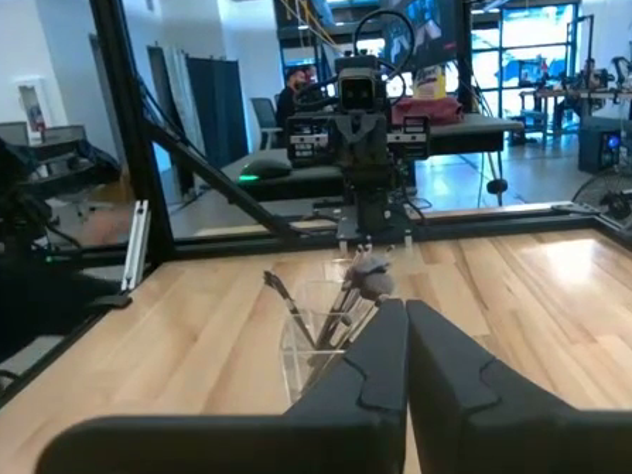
Let me check the distance from the brushes near (348,299) to point (523,65).
=> approx. 522.1 centimeters
Let me know the depth of point (323,125).
=> approx. 58.9 centimeters
I want to know how far point (576,47) is from the camera.
=> approx. 458.5 centimeters
